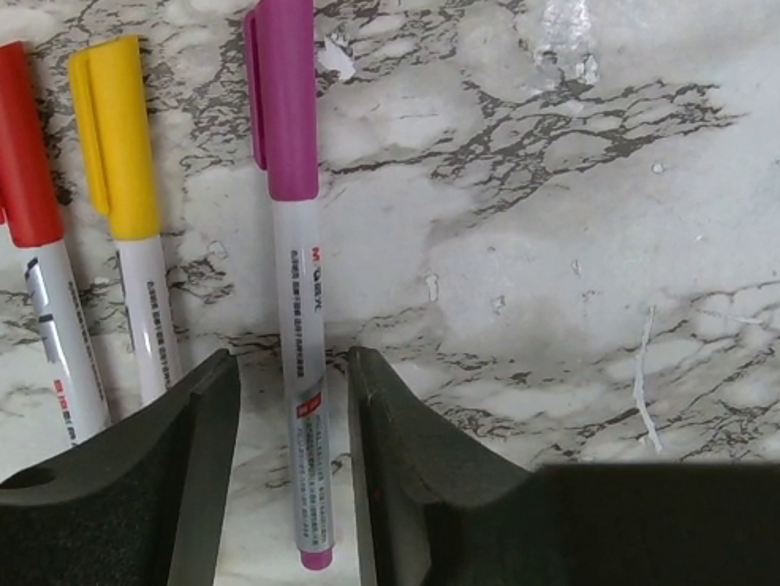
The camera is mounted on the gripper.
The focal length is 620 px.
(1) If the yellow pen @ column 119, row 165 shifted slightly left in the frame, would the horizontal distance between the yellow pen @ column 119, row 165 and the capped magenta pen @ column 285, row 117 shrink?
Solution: No
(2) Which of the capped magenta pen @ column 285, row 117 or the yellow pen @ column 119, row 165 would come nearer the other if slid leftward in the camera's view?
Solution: The capped magenta pen
